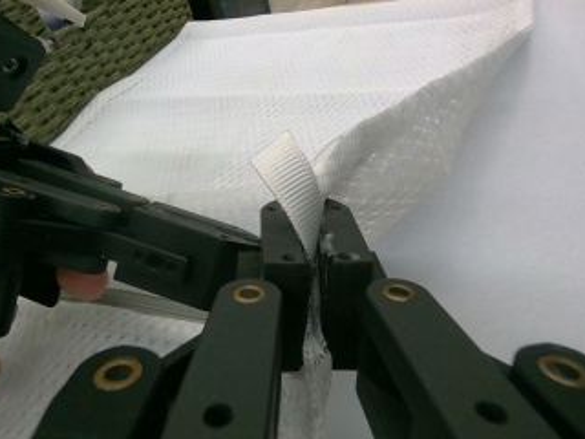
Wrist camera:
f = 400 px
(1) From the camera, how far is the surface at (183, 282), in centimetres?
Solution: 11.5
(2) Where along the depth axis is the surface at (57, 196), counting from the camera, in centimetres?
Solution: 11.0
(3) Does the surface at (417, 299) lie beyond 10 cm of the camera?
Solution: No.
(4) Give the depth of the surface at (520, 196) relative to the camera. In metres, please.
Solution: 0.196
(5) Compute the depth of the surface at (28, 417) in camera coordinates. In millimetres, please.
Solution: 165
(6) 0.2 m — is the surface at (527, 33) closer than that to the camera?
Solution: No.
